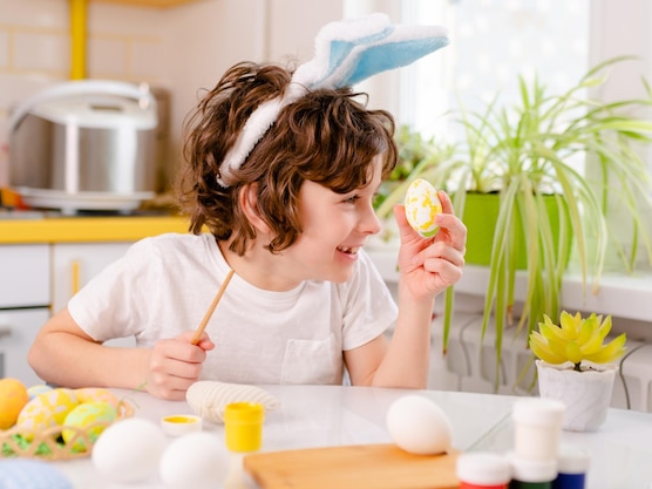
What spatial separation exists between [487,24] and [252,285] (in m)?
1.15

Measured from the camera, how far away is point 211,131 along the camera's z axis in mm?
1466

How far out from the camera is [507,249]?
5.74ft

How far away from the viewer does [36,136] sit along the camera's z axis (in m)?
2.52

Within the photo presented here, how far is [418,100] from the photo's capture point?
8.41 ft

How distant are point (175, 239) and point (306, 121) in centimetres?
32

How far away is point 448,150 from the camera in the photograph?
2055 mm

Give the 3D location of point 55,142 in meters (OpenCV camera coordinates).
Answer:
(-0.71, -0.27, 2.50)

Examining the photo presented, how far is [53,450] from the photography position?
3.00ft

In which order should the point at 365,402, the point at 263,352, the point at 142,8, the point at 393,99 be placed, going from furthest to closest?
the point at 142,8 > the point at 393,99 > the point at 263,352 > the point at 365,402

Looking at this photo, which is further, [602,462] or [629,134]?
[629,134]

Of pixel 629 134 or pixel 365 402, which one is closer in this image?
pixel 365 402

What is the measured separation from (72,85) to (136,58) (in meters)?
0.60

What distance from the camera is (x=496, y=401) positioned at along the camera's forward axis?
1233mm

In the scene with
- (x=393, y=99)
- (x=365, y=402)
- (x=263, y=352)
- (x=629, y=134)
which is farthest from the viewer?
(x=393, y=99)

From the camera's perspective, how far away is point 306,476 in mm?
851

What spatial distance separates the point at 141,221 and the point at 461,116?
86 centimetres

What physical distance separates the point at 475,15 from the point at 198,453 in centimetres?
179

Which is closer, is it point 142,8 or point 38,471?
point 38,471

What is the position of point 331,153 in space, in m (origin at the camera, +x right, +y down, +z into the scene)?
(0.01, -0.13, 1.37)

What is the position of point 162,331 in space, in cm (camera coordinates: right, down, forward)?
(-25, 13, 147)

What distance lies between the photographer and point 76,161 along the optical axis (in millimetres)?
2530

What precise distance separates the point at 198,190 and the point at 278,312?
0.77 ft
